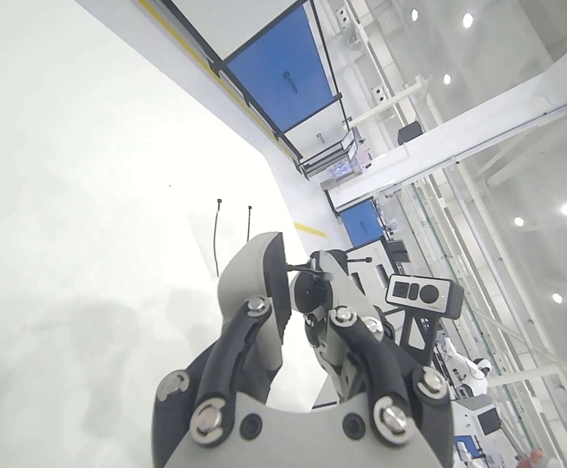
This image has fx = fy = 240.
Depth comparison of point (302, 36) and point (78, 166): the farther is point (302, 36).
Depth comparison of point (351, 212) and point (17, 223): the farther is point (351, 212).
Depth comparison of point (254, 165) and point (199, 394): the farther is point (254, 165).
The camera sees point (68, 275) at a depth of eighteen centimetres.
